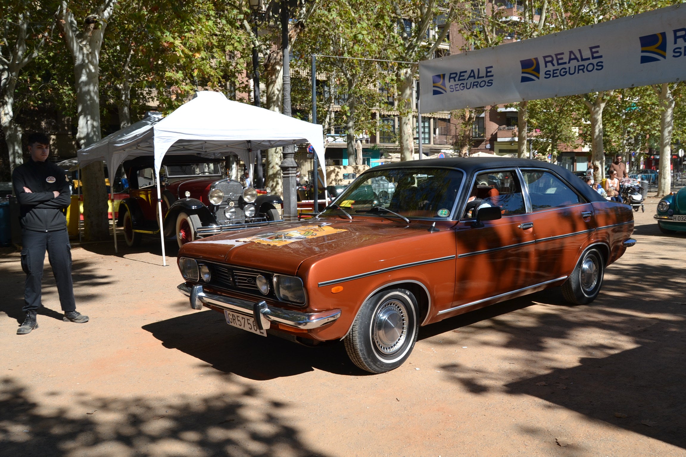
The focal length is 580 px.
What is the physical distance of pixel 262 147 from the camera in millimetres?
14281

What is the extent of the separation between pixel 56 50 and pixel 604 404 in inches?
1072

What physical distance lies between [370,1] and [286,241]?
1943 centimetres

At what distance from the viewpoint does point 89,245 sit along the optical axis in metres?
13.2

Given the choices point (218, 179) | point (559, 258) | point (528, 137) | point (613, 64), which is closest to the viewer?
point (559, 258)

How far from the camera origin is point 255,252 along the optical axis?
14.3 ft

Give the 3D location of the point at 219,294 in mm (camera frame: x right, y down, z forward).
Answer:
(-1001, 532, 4699)

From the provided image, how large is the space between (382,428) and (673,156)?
6946cm

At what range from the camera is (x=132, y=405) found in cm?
404

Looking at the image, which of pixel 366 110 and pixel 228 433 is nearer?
pixel 228 433

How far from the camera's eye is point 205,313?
21.6 ft

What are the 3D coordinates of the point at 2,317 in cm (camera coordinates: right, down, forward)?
(-391, 103, 666)

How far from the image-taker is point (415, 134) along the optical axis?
200 ft

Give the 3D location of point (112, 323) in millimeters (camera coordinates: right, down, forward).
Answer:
(-2496, 1032, 6266)

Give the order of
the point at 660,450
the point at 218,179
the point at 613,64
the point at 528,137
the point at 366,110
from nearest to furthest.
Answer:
the point at 660,450 < the point at 613,64 < the point at 218,179 < the point at 366,110 < the point at 528,137

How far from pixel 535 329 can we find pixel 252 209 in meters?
6.88

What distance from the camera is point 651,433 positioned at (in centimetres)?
342

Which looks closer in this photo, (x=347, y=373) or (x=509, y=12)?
(x=347, y=373)

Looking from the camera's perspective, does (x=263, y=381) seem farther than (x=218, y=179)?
No

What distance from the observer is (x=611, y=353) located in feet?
16.0

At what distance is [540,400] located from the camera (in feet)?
12.9

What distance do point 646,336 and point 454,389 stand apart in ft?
7.42

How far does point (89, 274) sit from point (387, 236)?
664cm
